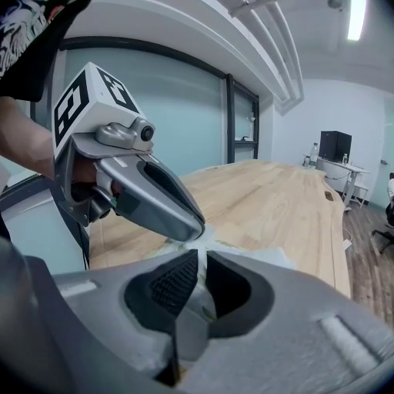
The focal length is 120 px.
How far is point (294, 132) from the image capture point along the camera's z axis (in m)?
1.964

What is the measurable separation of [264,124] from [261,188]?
78.69 inches

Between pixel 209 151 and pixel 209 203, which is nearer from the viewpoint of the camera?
pixel 209 203

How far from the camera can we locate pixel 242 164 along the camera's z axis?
3.016ft

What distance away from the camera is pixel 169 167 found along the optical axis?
1.024 m

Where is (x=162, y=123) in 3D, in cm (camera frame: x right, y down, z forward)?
(-28.4, -60.2, 84.5)

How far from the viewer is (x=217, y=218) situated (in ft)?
0.927

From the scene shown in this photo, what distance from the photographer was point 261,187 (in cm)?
44.5

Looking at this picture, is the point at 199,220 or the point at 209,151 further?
the point at 209,151

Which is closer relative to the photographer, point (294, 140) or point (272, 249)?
point (272, 249)

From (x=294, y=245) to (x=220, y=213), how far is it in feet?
0.616

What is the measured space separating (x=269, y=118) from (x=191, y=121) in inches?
61.80

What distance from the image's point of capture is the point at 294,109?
5.756 ft

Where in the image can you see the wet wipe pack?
[200, 297]

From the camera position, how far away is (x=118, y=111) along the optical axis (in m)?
0.075

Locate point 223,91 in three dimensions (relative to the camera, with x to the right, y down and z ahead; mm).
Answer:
(309, -1288, 1115)

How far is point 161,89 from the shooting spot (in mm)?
722

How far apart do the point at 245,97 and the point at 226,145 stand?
1010 mm
